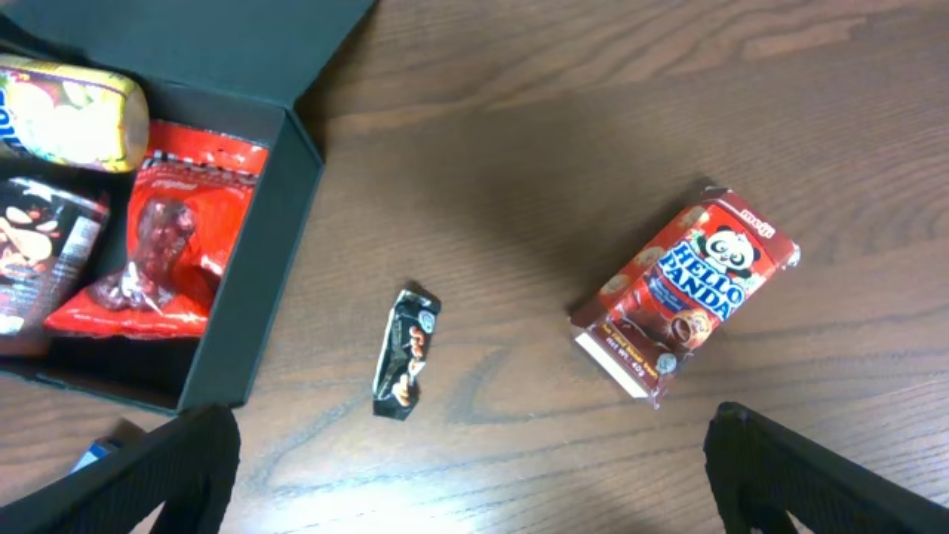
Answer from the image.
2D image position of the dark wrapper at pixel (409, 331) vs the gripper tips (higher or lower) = higher
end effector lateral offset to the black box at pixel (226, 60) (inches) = 5.9 to the left
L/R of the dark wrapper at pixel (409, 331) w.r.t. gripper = left
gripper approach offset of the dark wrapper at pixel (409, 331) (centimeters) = 19.4
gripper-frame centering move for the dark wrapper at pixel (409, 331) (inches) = 1.6 to the left, then 3.9 down
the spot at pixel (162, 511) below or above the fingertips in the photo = below
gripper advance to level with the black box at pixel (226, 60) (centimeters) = 24.5
